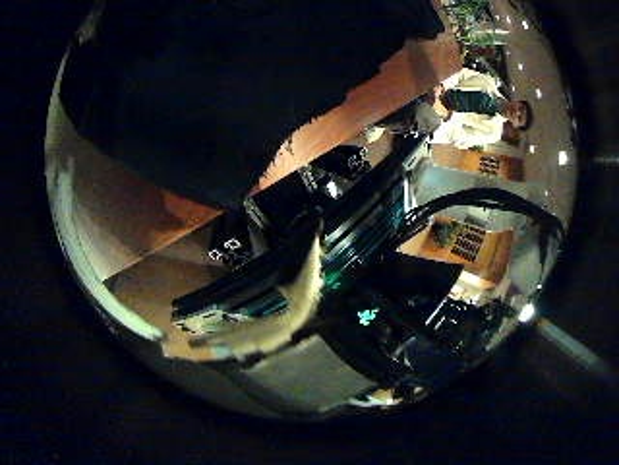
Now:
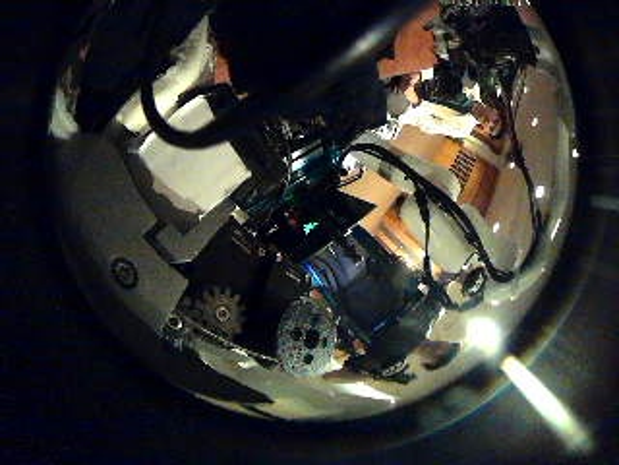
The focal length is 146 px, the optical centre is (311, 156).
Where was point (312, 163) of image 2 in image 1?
[365, 236]
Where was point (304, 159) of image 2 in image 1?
[353, 236]
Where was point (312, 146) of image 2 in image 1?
[367, 208]
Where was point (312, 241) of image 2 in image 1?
[377, 339]
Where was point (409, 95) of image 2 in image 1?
[437, 109]
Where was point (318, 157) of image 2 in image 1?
[375, 223]
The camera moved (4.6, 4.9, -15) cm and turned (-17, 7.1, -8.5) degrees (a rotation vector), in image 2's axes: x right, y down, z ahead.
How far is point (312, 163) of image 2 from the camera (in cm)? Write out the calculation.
In image 1: (365, 236)
Lens distortion: too large to triangulate
Depth ≈ 40.1 cm
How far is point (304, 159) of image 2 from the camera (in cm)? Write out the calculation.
In image 1: (353, 236)
Lens distortion: too large to triangulate
Depth ≈ 37.8 cm
